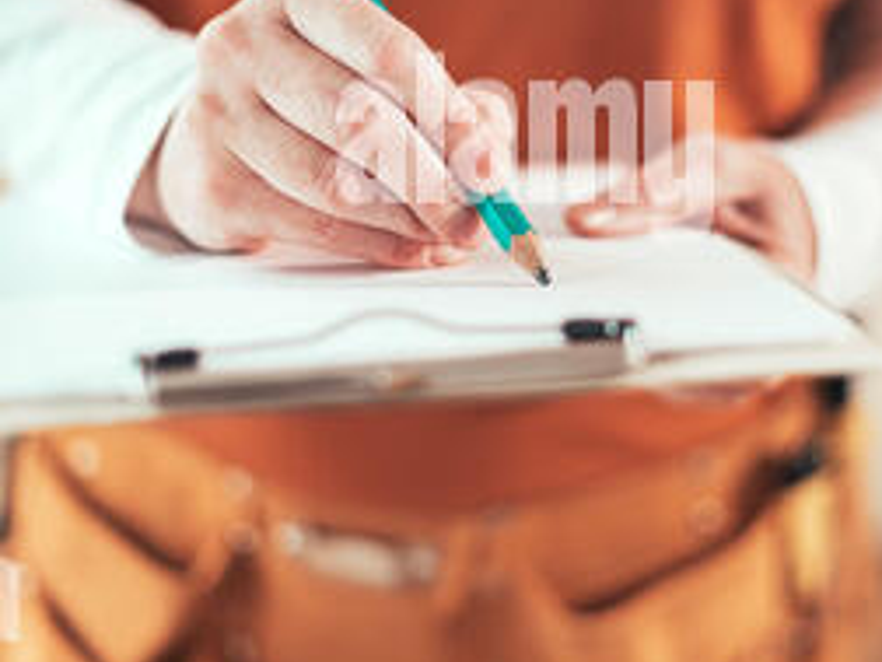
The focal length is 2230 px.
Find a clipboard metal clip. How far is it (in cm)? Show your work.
Pixel: (390, 376)
Edge pixels: (145, 380), (645, 355)
Apparent size = √((645 - 145)² + (380 - 355)²) = 501 px
Actual size ≈ 13.8 cm
Depth = focal length · actual size / apparent size = 2230 · 13.8 / 501 = 61.4 cm
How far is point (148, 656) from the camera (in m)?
0.831
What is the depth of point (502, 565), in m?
0.819
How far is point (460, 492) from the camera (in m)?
0.815
